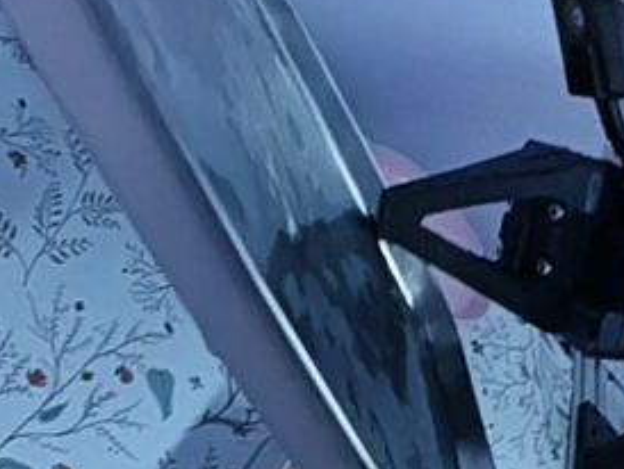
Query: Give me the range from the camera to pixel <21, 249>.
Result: About 42.4cm.
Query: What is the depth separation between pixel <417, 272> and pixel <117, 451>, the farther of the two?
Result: About 8.9cm.
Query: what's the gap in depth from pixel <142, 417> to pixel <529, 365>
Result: About 34.9cm.
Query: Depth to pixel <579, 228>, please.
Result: About 27.3cm.
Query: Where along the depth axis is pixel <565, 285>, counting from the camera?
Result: About 27.3cm.
